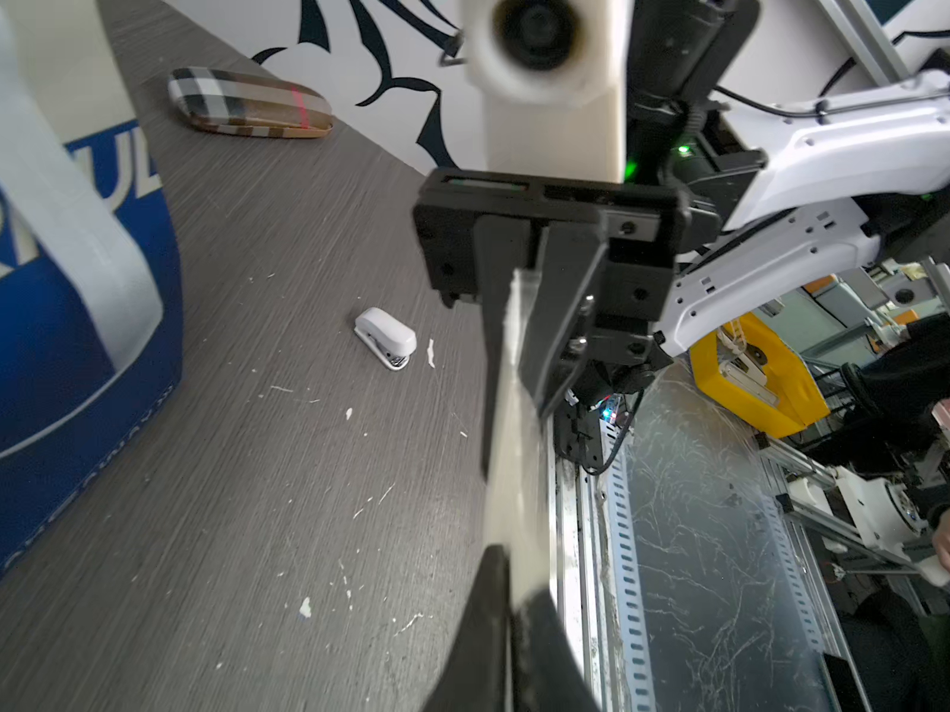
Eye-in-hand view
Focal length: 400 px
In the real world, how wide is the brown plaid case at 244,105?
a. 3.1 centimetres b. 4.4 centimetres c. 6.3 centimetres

c

